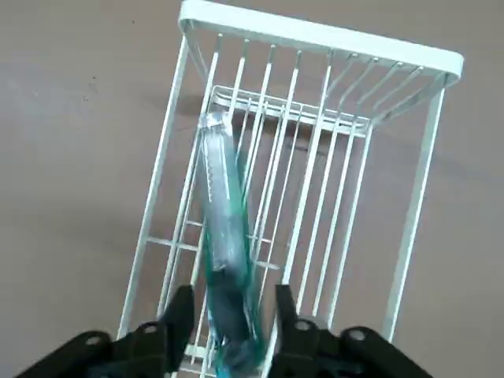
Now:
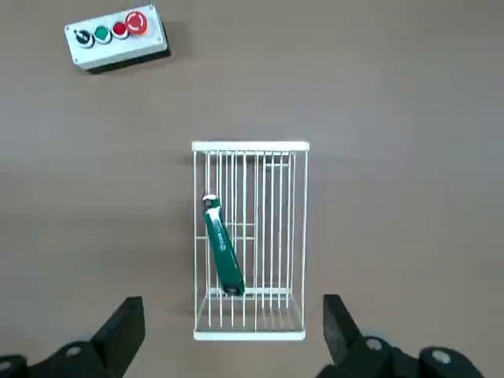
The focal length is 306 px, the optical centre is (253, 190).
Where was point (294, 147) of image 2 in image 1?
[430, 60]
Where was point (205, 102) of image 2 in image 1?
hidden
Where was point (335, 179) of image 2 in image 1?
[426, 194]
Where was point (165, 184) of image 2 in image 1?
[130, 139]
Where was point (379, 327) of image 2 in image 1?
out of view
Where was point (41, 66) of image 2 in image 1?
out of view
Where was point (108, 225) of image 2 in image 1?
[12, 189]
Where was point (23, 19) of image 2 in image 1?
out of view
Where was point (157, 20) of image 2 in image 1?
out of view
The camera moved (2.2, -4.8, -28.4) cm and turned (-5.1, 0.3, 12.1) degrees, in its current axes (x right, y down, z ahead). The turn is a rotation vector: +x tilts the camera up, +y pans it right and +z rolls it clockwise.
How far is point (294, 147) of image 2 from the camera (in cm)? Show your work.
Same point in image 1: (430, 60)
Lens distortion: small
Corrected for the turn = (430, 60) rotated by (5.1, -0.3, -12.1) degrees = (401, -9)
Shift in y = -9 − 147 = -156 px
Pixels from centre = -9 − 190 = -199 px
Depth = (focal length × move down − pixels from centre × move ahead) / shift = (306 × (-4.8) − (-199) × (-28.4)) / (-156) = (-1468.8 − 5651.6) / (-156) = -7120.4 / (-156) = 45.6 cm
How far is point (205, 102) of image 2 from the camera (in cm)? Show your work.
Same point in image 1: hidden, so can't triangulate
Estimated depth ≈ 62.5 cm
